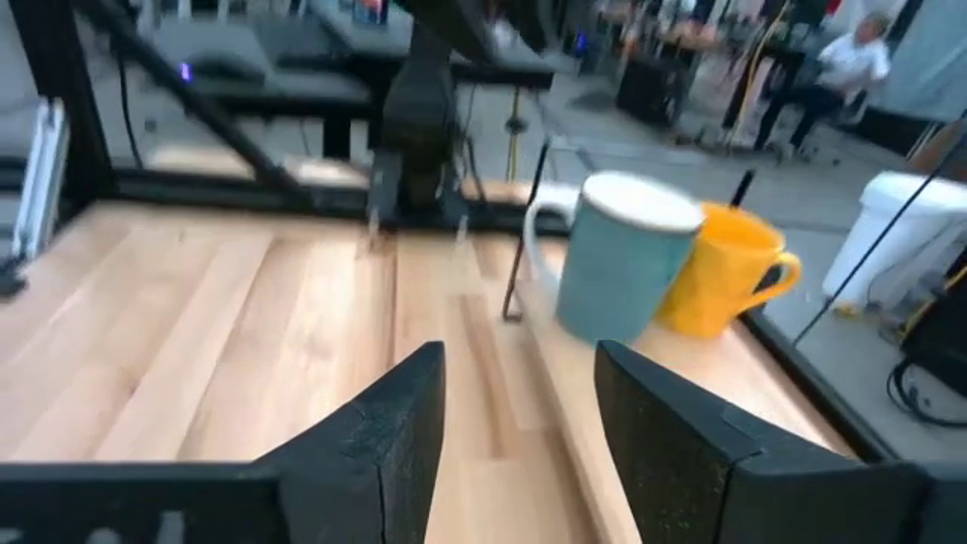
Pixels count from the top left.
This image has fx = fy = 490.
Input: How far in the gripper's pointing direction does the orange mug at (741, 265) lie beyond the fingertips?
A: 84 cm B: 39 cm C: 57 cm D: 27 cm
Output: D
Input: What's the along-axis gap between the gripper tips and the blue mug at (632, 218)?
A: 59 cm B: 37 cm C: 24 cm D: 93 cm
Output: C
Input: Within 5 cm, is the end effector aimed at the blue mug at (632, 218)?
A: Yes B: No
Output: B
Input: Would the gripper have to move left or right to meet the orange mug at (741, 265)?
A: right B: left
Output: A
